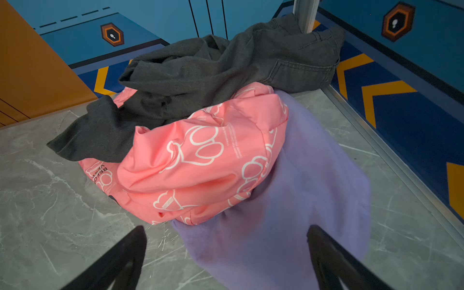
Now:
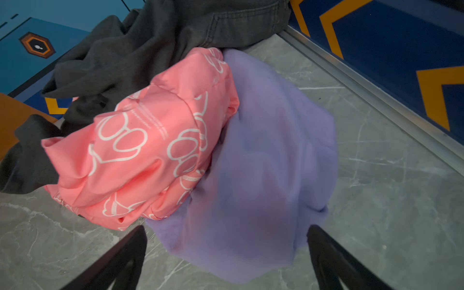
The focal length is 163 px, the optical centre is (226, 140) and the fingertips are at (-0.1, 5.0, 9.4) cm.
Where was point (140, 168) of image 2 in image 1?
[213, 177]
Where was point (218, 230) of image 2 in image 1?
[257, 253]
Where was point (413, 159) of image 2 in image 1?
[439, 242]
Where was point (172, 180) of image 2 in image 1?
[232, 195]
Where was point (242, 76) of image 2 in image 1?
[290, 118]
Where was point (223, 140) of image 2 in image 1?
[274, 172]
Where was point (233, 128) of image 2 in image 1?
[283, 164]
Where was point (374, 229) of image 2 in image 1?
out of view
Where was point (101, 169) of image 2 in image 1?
[178, 166]
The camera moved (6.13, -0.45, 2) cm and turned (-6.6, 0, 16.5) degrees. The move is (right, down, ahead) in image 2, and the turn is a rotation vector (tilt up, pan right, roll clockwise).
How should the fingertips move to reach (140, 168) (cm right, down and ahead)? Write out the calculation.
In image 1: (213, 177)
Lens distortion: small
With the camera's turn undone = (213, 177) rotated by (6.6, 0, -16.5) degrees = (221, 160)
Shift in x = 221 - 140 = 81 px
Pixels from centre = 221 - 226 = -5 px
Depth = (focal length * move right - pixels from centre * move ahead) / shift = (163 * 6.13 - (-5) * 2) / 81 = (999.19 - (-10)) / 81 = 1009.19 / 81 = 12.5 cm
Right of the camera = (x - centre x) * depth / focal length = (140 - 226) * 12.5 / 163 = -6.6 cm
Down from the camera = (y - centre y) * depth / focal length = (168 - 140) * 12.5 / 163 = 2.1 cm
Offset = (right, down, depth) - fingertips = (-6.6, 2.1, 12.5) - (-0.1, 5.0, 9.4) = (-6.5, -2.9, 3.1) cm
Between the fingers? no
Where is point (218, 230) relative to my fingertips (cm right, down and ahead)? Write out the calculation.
In image 1: (257, 253)
Lens distortion: small
With the camera's turn undone = (257, 253) rotated by (6.6, 0, -16.5) degrees = (281, 215)
Shift in x = 281 - 218 = 63 px
Pixels from centre = 281 - 226 = 55 px
Depth = (focal length * move right - pixels from centre * move ahead) / shift = (163 * 6.13 - 55 * 2) / 63 = (999.19 - 110) / 63 = 889.19 / 63 = 14.1 cm
Right of the camera: about -0.7 cm
Down from the camera: about 7.3 cm
Offset = (right, down, depth) - fingertips = (-0.7, 7.3, 14.1) - (-0.1, 5.0, 9.4) = (-0.6, 2.3, 4.7) cm
Between the fingers? no
